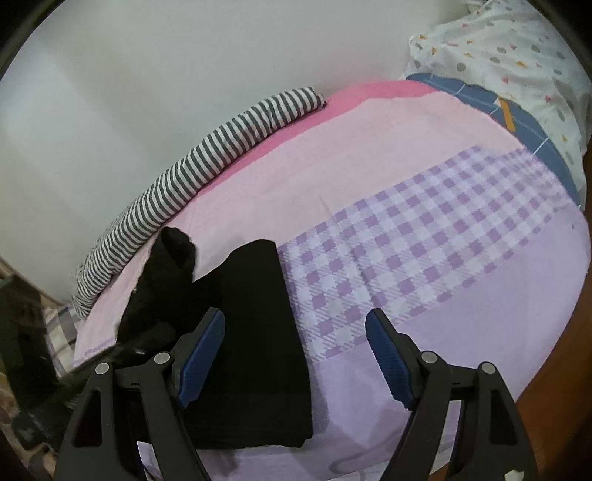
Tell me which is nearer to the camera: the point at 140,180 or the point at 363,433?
the point at 363,433

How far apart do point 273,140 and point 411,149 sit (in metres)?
0.285

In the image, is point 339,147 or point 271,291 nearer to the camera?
point 271,291

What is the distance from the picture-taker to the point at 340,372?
0.506 ft

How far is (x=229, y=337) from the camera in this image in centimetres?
19.5

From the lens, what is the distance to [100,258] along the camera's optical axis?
0.444 metres

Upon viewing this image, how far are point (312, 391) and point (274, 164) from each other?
0.341m

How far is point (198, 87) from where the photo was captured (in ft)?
1.365

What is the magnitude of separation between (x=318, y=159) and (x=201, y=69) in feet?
1.326

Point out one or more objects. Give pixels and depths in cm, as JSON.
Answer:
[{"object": "bed", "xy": [463, 259], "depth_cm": 15.1}]

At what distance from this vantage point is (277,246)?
25.9cm

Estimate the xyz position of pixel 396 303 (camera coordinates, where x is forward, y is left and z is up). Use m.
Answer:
(0.164, -0.080, -0.041)

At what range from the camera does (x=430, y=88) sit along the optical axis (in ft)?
1.189

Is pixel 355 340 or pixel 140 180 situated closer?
pixel 355 340

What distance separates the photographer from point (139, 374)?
0.204ft

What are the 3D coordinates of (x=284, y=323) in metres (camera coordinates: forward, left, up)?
(0.189, 0.008, -0.062)

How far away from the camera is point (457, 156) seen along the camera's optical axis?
20.2cm

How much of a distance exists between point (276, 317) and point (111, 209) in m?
0.690
